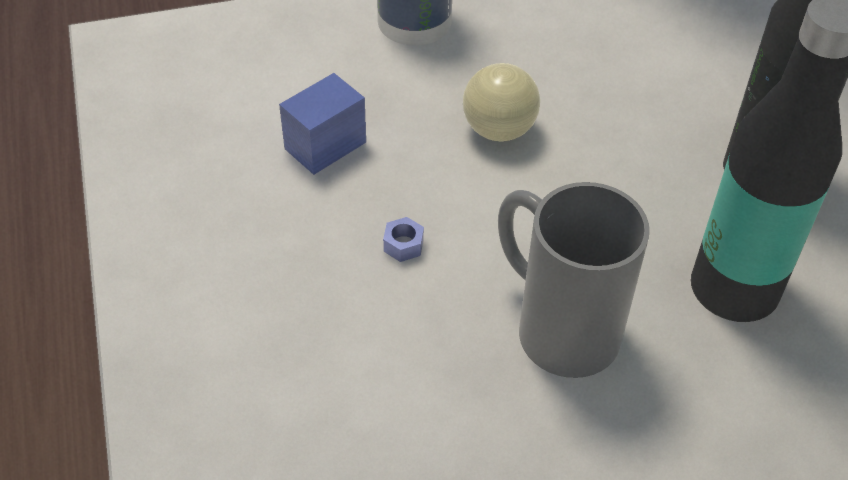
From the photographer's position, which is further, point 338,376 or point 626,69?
point 626,69

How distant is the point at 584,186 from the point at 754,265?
0.122m

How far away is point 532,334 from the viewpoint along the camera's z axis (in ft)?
2.289

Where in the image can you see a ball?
[501, 102]

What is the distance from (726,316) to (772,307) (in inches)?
1.19

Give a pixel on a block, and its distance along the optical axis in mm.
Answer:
(323, 123), 787 mm

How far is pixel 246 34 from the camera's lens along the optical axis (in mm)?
913

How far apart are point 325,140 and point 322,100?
0.028 m

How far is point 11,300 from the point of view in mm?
1814

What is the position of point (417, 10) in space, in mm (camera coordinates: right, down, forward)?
(-5, -179, 880)

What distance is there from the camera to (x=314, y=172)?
0.814 m

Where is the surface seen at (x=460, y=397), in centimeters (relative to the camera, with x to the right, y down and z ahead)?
(2.3, 9.8, 69.8)

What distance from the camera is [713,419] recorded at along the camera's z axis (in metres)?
0.691

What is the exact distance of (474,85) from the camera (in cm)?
80.9

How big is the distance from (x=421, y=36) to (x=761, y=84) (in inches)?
11.05

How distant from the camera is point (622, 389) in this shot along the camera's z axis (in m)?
0.703

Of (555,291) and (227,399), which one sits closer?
(555,291)

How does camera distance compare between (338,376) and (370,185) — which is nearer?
(338,376)

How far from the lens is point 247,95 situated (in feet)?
2.847
